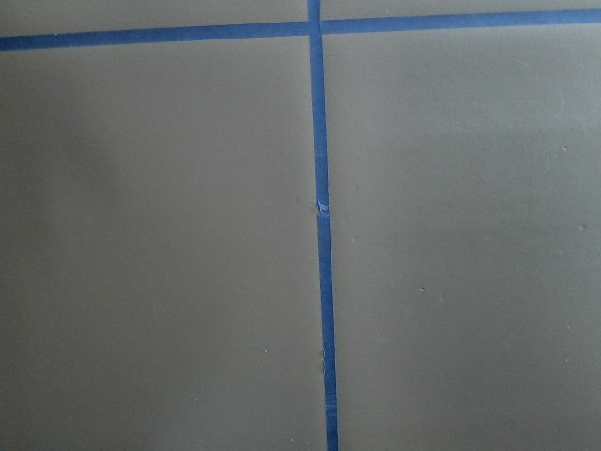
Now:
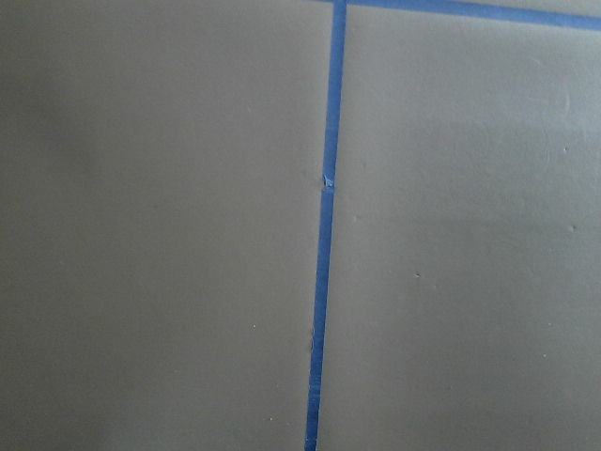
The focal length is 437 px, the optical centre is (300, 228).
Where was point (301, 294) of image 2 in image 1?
[308, 317]
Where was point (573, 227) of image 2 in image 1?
[582, 227]
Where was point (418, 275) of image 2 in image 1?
[423, 290]
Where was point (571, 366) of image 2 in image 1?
[597, 369]
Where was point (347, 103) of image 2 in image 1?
[333, 129]
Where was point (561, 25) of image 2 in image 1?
[545, 23]
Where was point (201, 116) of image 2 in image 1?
[194, 158]
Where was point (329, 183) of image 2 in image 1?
[323, 208]
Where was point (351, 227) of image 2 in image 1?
[350, 249]
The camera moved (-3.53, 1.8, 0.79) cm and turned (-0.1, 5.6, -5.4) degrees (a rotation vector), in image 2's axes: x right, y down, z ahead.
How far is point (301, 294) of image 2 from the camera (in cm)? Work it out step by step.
In image 1: (308, 317)
Lens distortion: small
Without the rotation = (308, 317) rotated by (0.1, -5.6, 5.4) degrees = (257, 315)
Disparity in x = 257 − 301 = -44 px
Pixels from centre = 257 − 300 = -43 px
Depth = (focal length × move right − pixels from centre × move ahead) / disparity = (437 × (-3.53) − (-43) × 0.79) / (-44) = (-1542.61 − (-33.97)) / (-44) = -1508.64 / (-44) = 34.3 cm
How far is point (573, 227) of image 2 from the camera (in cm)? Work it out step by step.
In image 1: (582, 227)
Lens distortion: small
Without the rotation = (582, 227) rotated by (0.1, -5.6, 5.4) degrees = (524, 249)
Disparity in x = 524 − 573 = -49 px
Pixels from centre = 524 − 300 = 224 px
Depth = (focal length × move right − pixels from centre × move ahead) / disparity = (437 × (-3.53) − 224 × 0.79) / (-49) = (-1542.61 − 176.96) / (-49) = -1719.57 / (-49) = 35.1 cm
